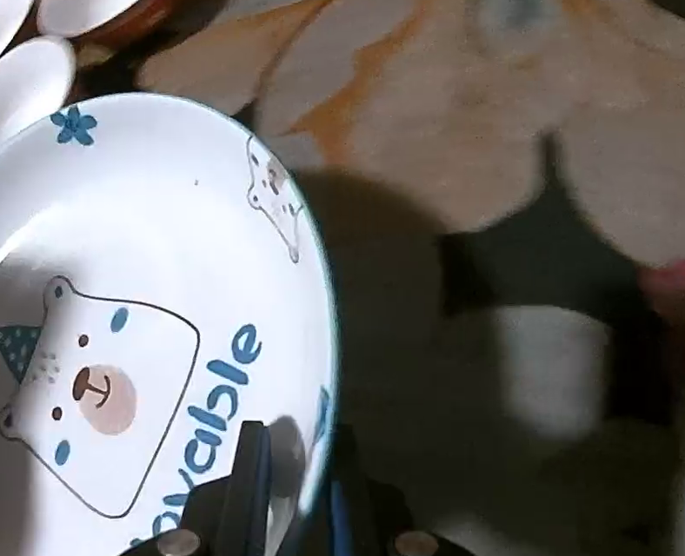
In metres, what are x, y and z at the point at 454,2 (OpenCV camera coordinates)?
(0.063, -0.149, 0.258)

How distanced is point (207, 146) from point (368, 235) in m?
0.10

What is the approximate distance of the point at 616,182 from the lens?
0.691 feet

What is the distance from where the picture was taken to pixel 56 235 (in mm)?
171

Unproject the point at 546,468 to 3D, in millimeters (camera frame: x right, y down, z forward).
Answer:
(80, 71, 185)

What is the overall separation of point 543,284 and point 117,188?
0.538 ft

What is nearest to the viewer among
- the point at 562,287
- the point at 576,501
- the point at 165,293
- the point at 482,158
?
the point at 165,293

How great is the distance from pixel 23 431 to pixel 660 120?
0.964ft

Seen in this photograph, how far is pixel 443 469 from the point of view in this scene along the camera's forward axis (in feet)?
0.64

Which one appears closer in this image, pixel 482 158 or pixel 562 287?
pixel 562 287

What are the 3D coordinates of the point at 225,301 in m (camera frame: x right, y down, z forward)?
(-0.032, 0.006, 0.144)

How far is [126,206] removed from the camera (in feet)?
0.53

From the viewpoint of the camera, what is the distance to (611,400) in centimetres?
18.6

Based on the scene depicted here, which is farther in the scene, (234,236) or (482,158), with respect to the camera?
(482,158)

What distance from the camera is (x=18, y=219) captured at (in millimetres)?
173

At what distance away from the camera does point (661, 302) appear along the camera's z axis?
7.55 inches

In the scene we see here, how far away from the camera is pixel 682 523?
0.16 metres

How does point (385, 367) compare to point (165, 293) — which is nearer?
point (165, 293)

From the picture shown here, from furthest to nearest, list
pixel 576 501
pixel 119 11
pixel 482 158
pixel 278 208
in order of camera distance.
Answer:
1. pixel 119 11
2. pixel 482 158
3. pixel 576 501
4. pixel 278 208

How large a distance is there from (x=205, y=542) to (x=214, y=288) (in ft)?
0.27

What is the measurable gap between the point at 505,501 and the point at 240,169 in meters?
0.15

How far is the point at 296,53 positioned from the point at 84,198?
0.505ft

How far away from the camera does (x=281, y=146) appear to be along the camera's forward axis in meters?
0.26
